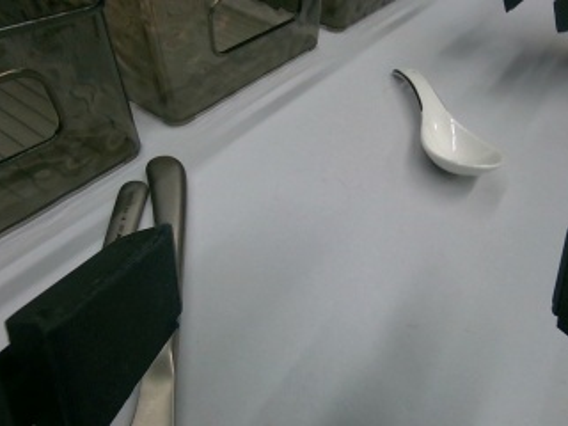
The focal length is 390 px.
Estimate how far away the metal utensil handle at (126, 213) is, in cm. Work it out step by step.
Actual size: about 1.4 cm
Edge pixels: (112, 209), (139, 218)
Size in the image = sqrt((139 - 112)^2 + (218 - 209)^2) = 28 px
Depth = focal length * actual size / size in the image = 390 * 1.4 / 28 = 19.5 cm
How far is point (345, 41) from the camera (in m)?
0.33
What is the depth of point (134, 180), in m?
0.19
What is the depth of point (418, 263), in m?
0.18
